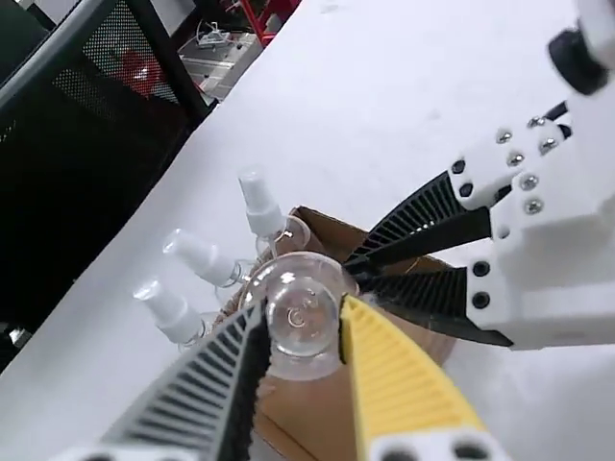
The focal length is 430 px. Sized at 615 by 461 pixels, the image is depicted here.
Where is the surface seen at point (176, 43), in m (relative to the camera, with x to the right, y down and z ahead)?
(-0.657, -0.931, 2.161)

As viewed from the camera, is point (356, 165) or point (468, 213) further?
point (356, 165)

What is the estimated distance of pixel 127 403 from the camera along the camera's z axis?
383mm

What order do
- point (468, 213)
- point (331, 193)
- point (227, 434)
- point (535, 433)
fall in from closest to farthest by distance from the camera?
1. point (227, 434)
2. point (468, 213)
3. point (535, 433)
4. point (331, 193)

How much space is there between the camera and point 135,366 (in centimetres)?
40.2

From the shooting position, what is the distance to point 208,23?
2074 mm

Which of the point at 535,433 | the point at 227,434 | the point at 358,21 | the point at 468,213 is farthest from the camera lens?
the point at 358,21

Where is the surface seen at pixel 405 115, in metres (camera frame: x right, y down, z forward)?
(0.100, -0.119, 0.448)

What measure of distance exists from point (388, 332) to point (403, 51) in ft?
1.53

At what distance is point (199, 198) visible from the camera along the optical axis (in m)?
0.49

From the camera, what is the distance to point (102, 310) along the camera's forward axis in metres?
0.46

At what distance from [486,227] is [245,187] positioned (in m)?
0.15

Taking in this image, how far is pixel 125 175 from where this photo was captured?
0.63m

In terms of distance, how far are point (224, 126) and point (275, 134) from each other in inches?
3.27

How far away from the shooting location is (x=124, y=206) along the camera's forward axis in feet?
2.15

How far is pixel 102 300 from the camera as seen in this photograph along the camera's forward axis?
0.46 metres

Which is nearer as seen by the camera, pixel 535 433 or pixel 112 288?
pixel 535 433

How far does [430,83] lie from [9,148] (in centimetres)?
45.6

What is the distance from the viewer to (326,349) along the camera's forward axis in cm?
13.0

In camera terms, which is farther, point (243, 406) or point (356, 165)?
point (356, 165)

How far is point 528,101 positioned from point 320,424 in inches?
13.20

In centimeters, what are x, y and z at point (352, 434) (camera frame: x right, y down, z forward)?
(3.0, 14.0, 29.9)

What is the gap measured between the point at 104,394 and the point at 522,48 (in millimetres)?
524
